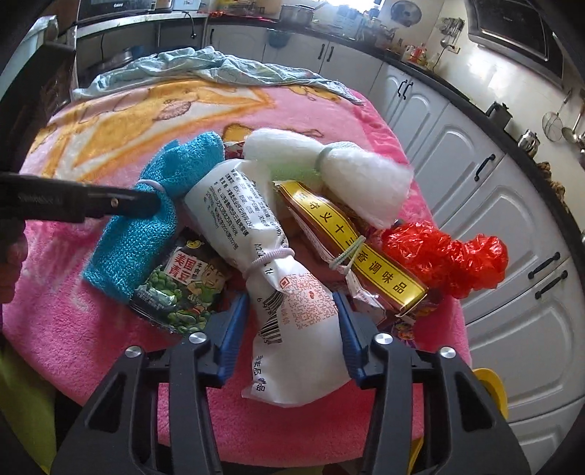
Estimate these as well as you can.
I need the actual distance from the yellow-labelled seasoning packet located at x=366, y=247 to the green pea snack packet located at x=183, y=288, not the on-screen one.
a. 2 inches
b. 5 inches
b
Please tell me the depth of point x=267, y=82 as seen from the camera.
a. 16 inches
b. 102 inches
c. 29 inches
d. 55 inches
a
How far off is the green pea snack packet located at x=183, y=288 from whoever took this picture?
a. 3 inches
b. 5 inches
b
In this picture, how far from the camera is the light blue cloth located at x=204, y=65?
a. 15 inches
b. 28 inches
a
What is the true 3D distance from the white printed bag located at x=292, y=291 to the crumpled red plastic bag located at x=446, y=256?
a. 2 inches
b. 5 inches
b
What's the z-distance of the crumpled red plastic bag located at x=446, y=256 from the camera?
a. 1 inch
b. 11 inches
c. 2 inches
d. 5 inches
d
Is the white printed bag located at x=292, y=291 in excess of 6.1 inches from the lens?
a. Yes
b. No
b
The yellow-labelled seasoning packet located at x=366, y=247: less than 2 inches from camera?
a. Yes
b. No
b
